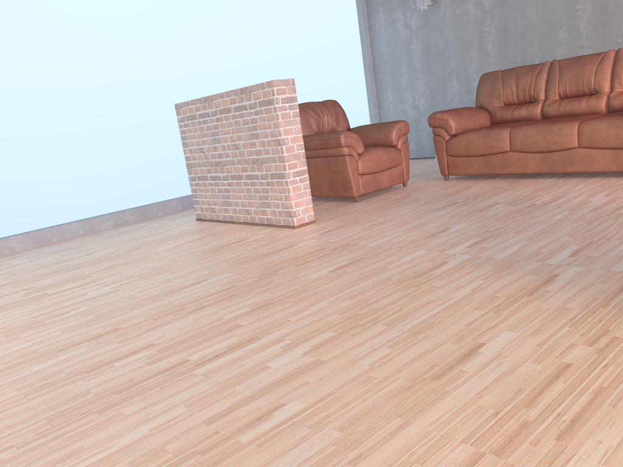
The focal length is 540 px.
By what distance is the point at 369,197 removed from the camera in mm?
4817

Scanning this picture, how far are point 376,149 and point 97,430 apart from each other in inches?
147

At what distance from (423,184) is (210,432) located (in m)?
4.05

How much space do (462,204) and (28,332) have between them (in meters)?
2.88

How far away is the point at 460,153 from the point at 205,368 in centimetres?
375

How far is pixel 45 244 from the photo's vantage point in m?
4.88

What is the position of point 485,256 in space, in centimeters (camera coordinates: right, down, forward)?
(84, 11, 260)

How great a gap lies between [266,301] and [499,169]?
10.1 feet

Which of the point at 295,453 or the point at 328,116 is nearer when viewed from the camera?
the point at 295,453

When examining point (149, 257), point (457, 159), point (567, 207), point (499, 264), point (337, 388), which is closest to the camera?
point (337, 388)

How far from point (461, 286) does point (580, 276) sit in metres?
0.46

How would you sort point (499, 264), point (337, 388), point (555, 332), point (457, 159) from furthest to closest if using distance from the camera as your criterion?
point (457, 159) → point (499, 264) → point (555, 332) → point (337, 388)

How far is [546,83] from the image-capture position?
4.97 metres

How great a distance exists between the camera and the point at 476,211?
11.9 feet

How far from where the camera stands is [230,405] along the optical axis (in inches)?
61.2

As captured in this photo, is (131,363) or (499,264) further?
(499,264)

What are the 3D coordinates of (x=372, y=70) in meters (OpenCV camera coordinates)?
(0.87, -2.31, 7.63)

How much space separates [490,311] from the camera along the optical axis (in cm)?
195

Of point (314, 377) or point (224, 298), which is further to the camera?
point (224, 298)

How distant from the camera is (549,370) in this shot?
1.49m

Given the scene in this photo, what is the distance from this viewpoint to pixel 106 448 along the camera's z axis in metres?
1.43

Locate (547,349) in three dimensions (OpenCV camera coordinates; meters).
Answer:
(0.70, 0.35, 1.61)

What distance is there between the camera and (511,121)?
515 centimetres
